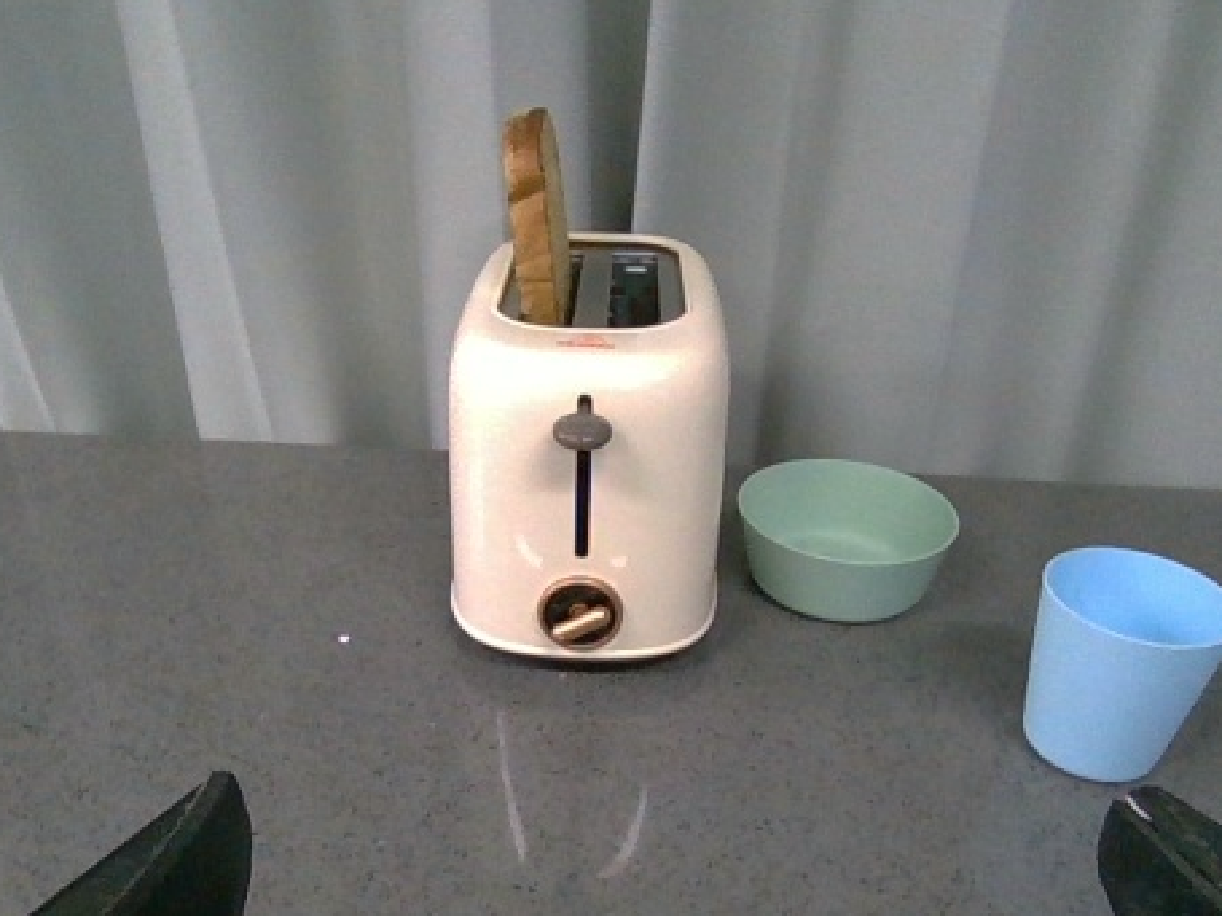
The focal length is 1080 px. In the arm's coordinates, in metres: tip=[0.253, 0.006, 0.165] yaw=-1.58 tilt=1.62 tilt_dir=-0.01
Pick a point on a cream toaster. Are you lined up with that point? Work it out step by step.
Cream toaster: at (586, 458)
Spot straight below the gripper: below the image
Error right in the image ≈ 0.001 m
Error up in the image ≈ 0.352 m
Image right, in the arm's axes = (cos(yaw), sin(yaw)) = (cos(-1.58), sin(-1.58)) = (-0.009, -1.000)
Image up, in the arm's axes = (-sin(yaw), cos(yaw)) = (1.000, -0.009)
Move = error right · image right + error up · image up = 0.001 · (-0.009, -1.000) + 0.352 · (1.000, -0.009) = (0.352, -0.004) m
Target = tip + move = (0.253, 0.006) + (0.352, -0.004) = (0.605, 0.002) m
Length of the move = √(0.352² + (-0.004)²) = 0.352 m
Lined up (within 0.02 m)? 0.352 ≥ 0.02, so no
